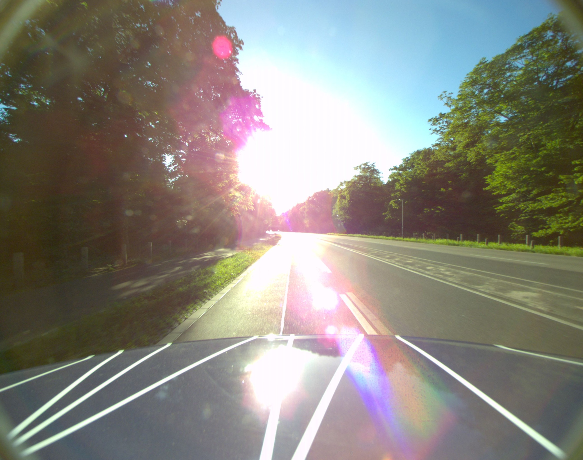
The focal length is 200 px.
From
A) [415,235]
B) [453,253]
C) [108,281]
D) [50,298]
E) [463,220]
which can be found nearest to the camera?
[50,298]

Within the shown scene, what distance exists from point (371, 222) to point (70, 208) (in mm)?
44878

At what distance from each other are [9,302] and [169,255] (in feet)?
23.3

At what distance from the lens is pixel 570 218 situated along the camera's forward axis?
1259cm

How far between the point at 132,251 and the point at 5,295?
696 centimetres

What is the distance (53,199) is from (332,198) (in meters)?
72.5

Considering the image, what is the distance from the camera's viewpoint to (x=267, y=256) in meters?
13.1

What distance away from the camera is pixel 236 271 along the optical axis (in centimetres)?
849

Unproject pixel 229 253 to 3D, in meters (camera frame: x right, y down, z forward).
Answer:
(-4.40, 1.52, 14.36)

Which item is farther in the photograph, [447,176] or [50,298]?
[447,176]

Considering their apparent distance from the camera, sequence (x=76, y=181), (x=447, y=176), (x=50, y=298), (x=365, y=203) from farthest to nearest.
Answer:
(x=365, y=203) > (x=447, y=176) > (x=76, y=181) > (x=50, y=298)

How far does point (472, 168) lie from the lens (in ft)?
84.1

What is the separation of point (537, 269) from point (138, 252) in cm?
1823

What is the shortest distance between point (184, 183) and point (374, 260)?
60.2 ft

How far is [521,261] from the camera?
28.7 ft

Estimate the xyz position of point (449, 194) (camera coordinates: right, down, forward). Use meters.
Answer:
(17.82, -4.28, 23.25)

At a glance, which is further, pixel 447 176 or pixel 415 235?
pixel 447 176

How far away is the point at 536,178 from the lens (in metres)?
16.5

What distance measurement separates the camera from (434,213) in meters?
26.0

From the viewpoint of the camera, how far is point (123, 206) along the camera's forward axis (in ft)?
36.7

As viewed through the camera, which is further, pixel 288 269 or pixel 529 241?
pixel 529 241

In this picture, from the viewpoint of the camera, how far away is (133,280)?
22.6 feet

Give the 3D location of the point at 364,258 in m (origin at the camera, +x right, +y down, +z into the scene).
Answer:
(3.80, 1.37, 10.81)
